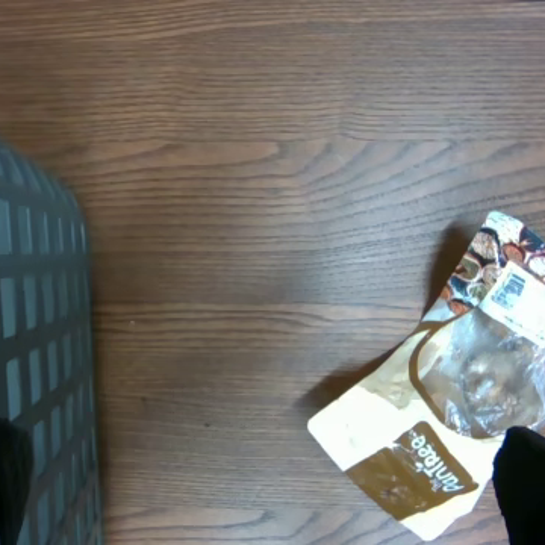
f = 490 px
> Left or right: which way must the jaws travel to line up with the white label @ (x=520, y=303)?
right
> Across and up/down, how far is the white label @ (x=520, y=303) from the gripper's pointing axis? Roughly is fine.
right by 7 in and down by 3 in
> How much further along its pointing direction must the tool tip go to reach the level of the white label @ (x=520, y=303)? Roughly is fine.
8 in
